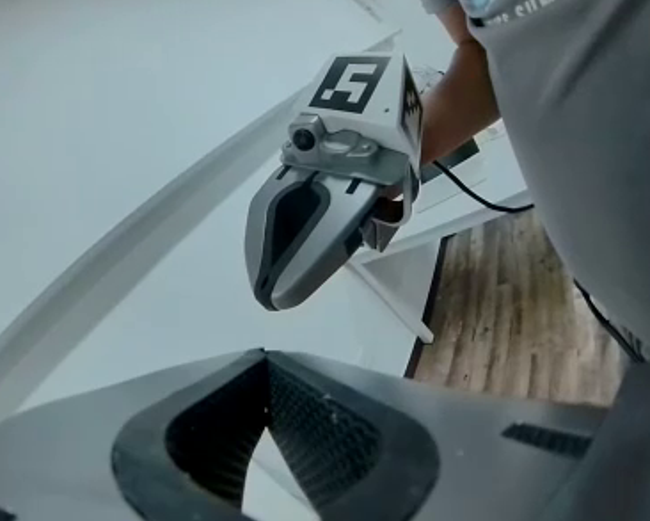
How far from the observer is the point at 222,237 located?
958 millimetres

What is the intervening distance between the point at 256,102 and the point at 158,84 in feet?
1.423

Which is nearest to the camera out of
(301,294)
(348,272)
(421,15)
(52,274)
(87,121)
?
(301,294)

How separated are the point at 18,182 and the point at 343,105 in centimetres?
87.0

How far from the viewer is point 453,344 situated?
1361 mm

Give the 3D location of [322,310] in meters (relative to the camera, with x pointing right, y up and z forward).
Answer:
(-0.009, -0.209, 1.144)

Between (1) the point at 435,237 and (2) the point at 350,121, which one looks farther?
(1) the point at 435,237

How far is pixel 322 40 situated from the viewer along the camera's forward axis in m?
1.543

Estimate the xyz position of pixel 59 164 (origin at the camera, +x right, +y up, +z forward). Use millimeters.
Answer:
(-750, 251, 498)

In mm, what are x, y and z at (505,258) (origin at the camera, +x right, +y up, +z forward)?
(1032, -18, 1467)

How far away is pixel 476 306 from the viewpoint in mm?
1415

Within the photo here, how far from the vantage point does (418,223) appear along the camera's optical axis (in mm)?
1004

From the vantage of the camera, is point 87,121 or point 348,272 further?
point 348,272

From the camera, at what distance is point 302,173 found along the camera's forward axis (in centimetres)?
21.5

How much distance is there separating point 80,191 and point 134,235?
249 millimetres

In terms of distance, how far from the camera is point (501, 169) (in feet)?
2.674

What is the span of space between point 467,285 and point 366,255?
0.766 meters

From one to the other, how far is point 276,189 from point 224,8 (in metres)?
1.707

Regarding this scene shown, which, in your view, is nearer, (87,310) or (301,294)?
(301,294)

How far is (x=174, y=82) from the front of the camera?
0.792 meters

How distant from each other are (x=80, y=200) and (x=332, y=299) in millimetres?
1012

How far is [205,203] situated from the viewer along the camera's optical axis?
3.091 feet

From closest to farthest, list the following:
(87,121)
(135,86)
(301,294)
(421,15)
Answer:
(301,294) < (87,121) < (135,86) < (421,15)
